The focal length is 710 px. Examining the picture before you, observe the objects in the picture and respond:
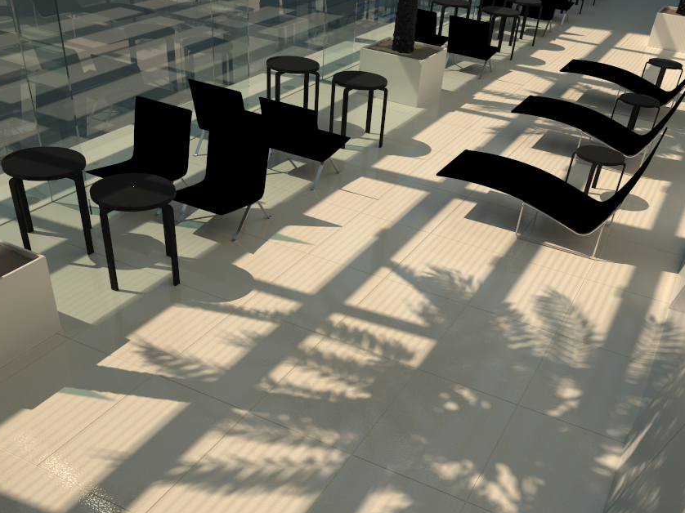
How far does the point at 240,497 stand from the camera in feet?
13.8

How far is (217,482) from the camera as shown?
170 inches

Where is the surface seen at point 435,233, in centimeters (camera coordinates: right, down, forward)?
(97, -23, 764)

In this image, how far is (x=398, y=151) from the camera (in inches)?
380

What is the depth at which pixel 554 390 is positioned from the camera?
17.7ft

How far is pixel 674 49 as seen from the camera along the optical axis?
16056mm

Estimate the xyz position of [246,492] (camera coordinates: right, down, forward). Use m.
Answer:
(-0.60, 1.44, 4.25)

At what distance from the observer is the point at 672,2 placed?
21.3m

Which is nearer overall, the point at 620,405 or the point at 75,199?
the point at 620,405

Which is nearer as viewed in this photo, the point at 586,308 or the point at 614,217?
the point at 586,308

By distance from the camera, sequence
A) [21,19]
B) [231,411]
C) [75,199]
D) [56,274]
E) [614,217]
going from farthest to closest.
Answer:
[614,217] > [75,199] > [21,19] > [56,274] > [231,411]

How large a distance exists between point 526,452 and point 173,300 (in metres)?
3.20

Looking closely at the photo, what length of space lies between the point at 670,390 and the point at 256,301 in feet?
11.1

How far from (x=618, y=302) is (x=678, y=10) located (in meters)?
11.9

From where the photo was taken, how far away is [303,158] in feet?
30.2

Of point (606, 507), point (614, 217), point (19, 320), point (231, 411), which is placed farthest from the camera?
point (614, 217)

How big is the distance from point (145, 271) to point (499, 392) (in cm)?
332

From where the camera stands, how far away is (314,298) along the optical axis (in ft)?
20.7

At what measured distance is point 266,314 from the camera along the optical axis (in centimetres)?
604

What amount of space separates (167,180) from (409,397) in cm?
284

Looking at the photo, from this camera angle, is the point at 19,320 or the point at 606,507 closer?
the point at 606,507

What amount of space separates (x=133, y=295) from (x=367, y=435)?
255 cm

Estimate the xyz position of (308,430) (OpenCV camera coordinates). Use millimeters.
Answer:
(-237, 1182, 4796)
